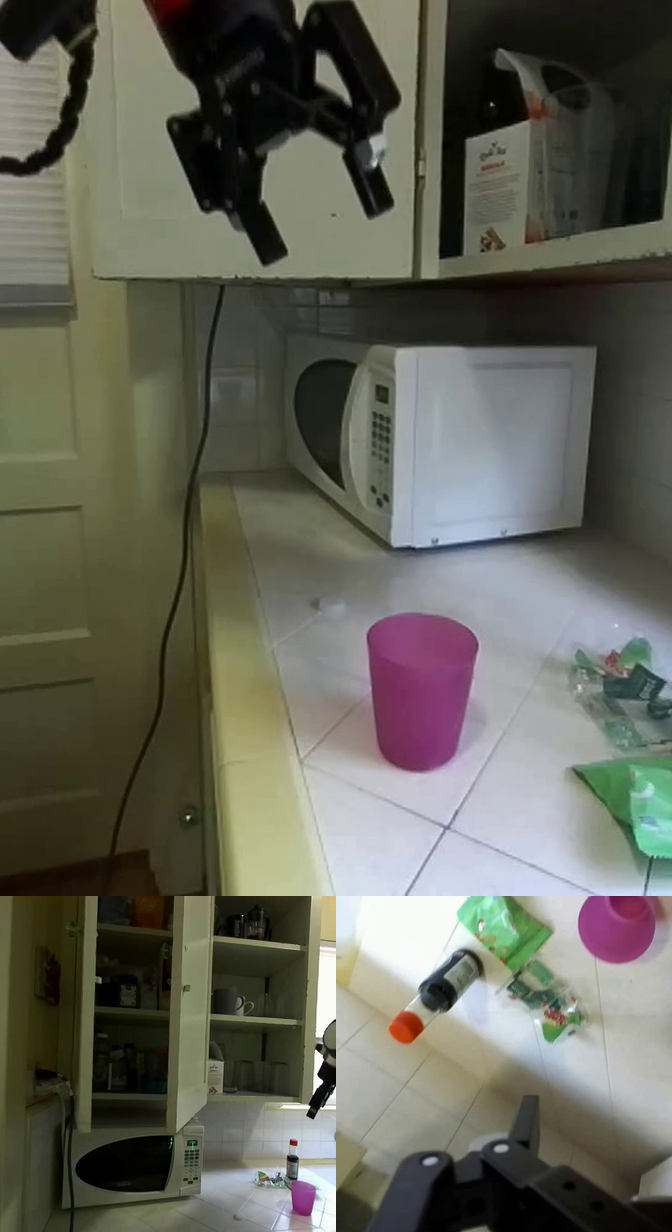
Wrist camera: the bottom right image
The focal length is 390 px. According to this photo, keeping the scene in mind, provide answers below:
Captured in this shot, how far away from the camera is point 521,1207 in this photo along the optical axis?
10.0cm

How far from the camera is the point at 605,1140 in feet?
2.363

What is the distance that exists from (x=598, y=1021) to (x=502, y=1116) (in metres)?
0.272

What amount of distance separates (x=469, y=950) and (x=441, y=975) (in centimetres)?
7.0

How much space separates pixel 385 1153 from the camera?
603mm

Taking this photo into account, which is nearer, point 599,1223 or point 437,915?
point 599,1223

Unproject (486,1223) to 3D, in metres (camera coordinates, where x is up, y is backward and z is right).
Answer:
(-0.047, -0.118, -0.005)

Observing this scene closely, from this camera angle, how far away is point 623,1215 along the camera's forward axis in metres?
0.077

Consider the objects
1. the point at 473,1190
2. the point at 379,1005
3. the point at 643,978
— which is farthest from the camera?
the point at 379,1005

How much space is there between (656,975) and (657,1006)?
45 millimetres

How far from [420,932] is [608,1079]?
0.351 meters

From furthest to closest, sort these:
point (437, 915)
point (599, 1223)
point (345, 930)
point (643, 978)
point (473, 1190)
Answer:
point (345, 930) > point (437, 915) > point (643, 978) > point (473, 1190) > point (599, 1223)

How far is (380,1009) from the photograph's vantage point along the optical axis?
2.330 ft

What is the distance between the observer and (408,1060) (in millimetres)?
695

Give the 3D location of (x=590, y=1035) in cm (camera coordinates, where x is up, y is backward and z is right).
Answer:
(4.3, -57.1, 12.8)

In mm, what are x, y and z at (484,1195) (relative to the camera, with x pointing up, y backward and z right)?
(-38, -116, -5)

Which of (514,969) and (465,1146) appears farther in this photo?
(465,1146)

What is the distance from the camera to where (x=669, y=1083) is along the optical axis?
571mm

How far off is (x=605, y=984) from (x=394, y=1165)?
1.297ft

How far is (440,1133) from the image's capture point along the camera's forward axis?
0.656 metres

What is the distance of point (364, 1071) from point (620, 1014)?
40.0cm

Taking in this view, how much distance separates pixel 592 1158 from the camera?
764mm

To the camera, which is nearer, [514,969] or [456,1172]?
[456,1172]
